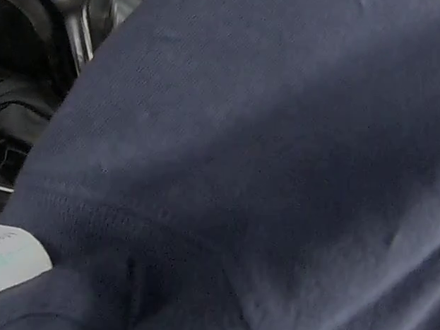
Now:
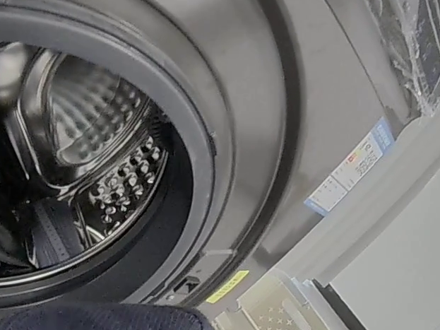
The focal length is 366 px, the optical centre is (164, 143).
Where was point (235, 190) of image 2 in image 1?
hidden
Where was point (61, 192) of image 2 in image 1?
hidden
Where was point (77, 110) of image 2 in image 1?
hidden
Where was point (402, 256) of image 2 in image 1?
hidden
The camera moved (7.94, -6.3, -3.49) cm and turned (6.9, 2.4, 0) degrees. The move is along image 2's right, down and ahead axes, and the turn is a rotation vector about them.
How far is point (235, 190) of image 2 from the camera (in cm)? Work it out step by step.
In image 1: hidden, so can't triangulate
Estimated depth ≈ 29.8 cm
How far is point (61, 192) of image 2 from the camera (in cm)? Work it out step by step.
In image 1: hidden, so can't triangulate
Estimated depth ≈ 59.9 cm
